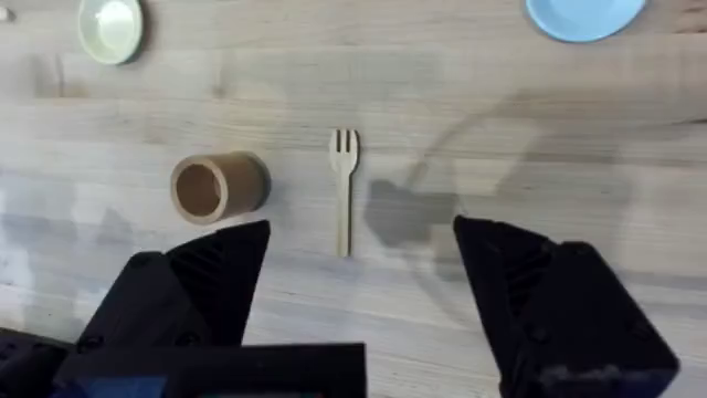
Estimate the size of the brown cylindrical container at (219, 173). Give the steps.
True size ≈ 8.4 cm
Edge pixels: (171, 192), (269, 183)
Apparent size = sqrt((269 - 171)^2 + (192 - 183)^2) = 98 px
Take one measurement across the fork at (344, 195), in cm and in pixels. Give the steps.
True size ≈ 11.4 cm
Edge pixels: (344, 129), (344, 257)
Apparent size = 257 - 129 = 128 px
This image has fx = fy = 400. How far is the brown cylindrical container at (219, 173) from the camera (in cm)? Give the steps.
Distance = focal length * true size / apparent size = 400 * 8.4 / 98 = 34.3 cm
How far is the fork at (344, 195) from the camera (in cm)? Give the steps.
Distance = focal length * true size / apparent size = 400 * 11.4 / 128 = 35.6 cm
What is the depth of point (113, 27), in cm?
40.4
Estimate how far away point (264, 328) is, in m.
0.41
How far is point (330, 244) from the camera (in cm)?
37.0
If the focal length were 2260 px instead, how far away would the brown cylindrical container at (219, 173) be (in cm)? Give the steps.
Distance = focal length * true size / apparent size = 2260 * 8.4 / 98 = 193.7 cm
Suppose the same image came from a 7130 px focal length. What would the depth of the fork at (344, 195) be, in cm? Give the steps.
Distance = focal length * true size / apparent size = 7130 * 11.4 / 128 = 635.0 cm
